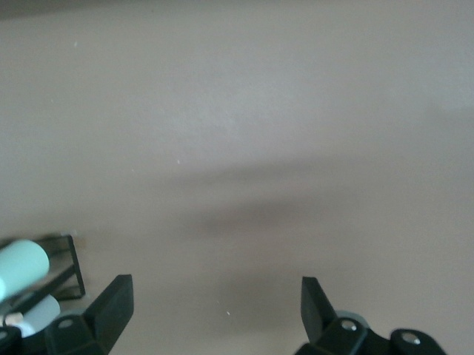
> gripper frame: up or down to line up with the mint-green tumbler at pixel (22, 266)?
It's down.
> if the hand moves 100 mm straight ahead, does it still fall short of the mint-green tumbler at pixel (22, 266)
yes
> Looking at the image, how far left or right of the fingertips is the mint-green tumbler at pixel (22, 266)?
That's 326 mm to the left.
